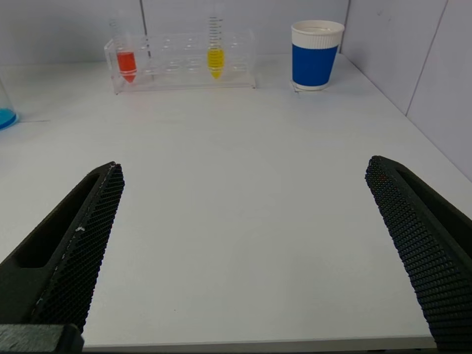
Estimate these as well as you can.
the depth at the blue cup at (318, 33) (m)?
Depth: 0.454 m.

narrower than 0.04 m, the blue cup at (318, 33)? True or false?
False.

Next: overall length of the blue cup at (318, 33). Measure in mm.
107 mm, roughly.

